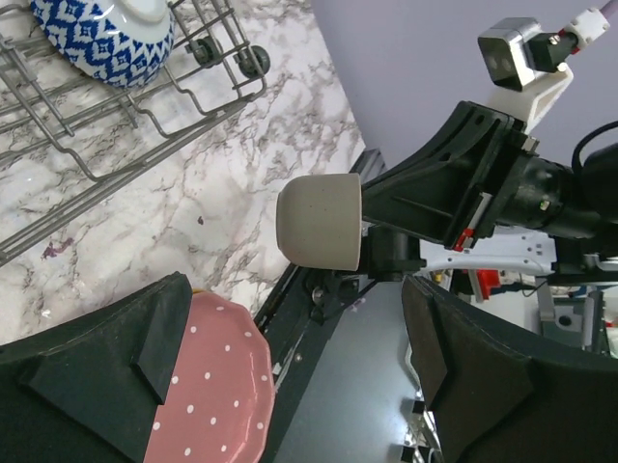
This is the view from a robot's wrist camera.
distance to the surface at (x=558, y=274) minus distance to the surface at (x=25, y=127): 9.8 inches.
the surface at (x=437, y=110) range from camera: 28.5 inches.
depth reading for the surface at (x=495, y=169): 10.6 inches.
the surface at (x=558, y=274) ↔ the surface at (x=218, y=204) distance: 18.9 inches.
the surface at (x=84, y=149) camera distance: 12.6 inches.
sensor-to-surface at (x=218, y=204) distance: 17.4 inches.
